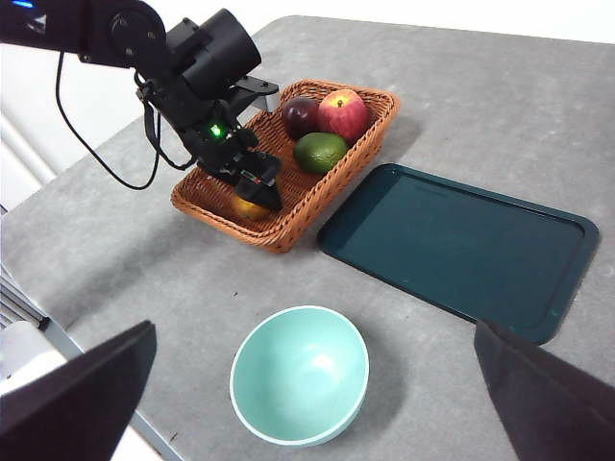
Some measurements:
Left or right: where is the dark teal rectangular tray at (461, 248) relative to the jaws? Answer: right
how far ahead of the gripper tips is the green fruit at (320, 152) along its axis
Measure in mm. Answer: 443 mm
sideways offset the green fruit at (320, 152) vs gripper
Measure in mm. Answer: right: 7 mm
How much does the wrist need to advance for the fingertips to be even with the dark teal rectangular tray at (461, 248) in mm? Answer: 322 mm
